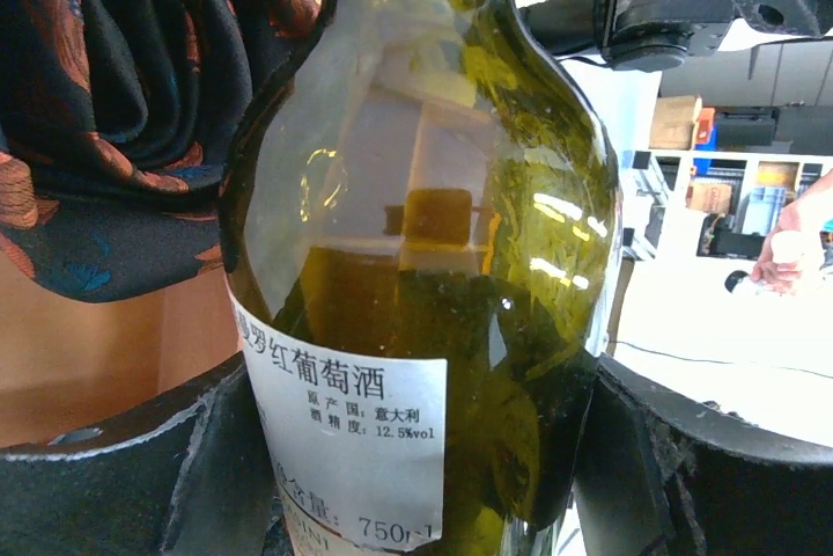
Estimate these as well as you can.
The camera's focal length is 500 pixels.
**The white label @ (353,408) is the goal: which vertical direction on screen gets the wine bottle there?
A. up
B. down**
B.

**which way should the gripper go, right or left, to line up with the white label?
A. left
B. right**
A.

